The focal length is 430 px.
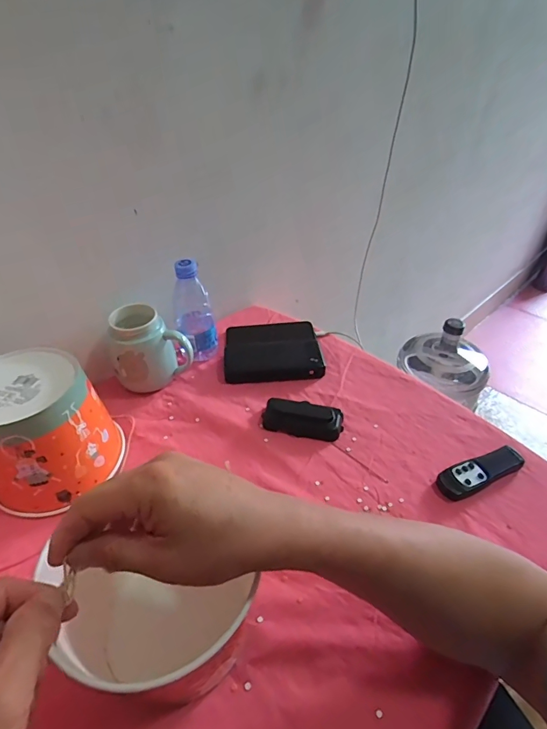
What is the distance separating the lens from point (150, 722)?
34.7cm

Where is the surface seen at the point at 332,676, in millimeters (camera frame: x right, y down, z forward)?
(52, 273, 371)

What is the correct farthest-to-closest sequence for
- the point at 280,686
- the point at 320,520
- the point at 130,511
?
1. the point at 280,686
2. the point at 320,520
3. the point at 130,511

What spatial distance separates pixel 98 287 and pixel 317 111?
1.607ft

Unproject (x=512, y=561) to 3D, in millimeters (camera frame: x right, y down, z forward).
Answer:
(191, 158, 340)

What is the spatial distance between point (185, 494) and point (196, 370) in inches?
17.20

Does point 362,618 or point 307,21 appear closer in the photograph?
point 362,618

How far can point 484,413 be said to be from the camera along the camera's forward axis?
5.542 ft

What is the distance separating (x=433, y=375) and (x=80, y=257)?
3.387 ft

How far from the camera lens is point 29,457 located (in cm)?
44.7

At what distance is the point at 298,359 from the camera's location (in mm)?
686

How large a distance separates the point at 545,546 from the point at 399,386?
0.269m

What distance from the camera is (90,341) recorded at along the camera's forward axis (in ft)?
2.052

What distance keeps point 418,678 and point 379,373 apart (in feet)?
1.307

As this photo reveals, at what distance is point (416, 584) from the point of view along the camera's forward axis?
307mm

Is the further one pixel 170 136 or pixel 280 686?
pixel 170 136

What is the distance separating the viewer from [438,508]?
1.616 ft

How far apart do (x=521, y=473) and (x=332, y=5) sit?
2.409 feet

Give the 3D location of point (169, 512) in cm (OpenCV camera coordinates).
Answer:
(-6.1, 8.7, 25.2)

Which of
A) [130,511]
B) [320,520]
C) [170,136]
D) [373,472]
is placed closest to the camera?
[130,511]

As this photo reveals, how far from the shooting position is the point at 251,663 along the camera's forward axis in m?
0.379

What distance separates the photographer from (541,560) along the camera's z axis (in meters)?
0.463

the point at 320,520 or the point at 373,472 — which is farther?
the point at 373,472
